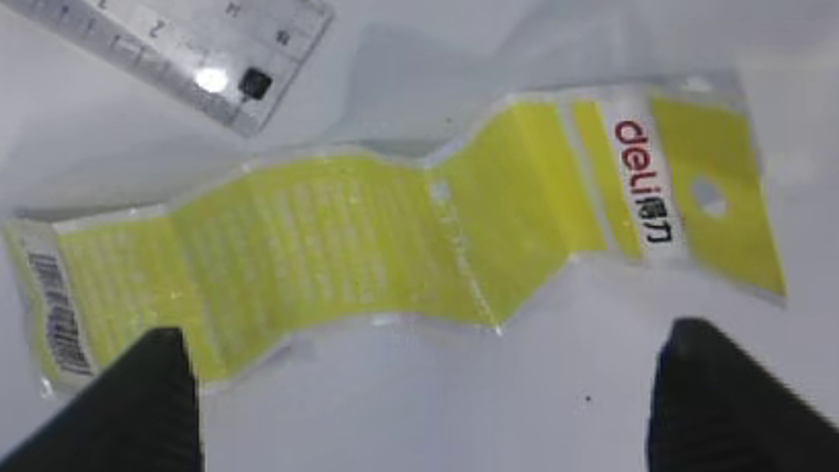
Give a pixel on the waste paper, and its distance along the optical axis in centimeters. It may not be in the frame, in which case answer NOT_FOUND.
=> column 405, row 230, 18.4 cm
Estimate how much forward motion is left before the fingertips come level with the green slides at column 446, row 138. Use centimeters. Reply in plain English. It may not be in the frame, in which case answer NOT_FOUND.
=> NOT_FOUND
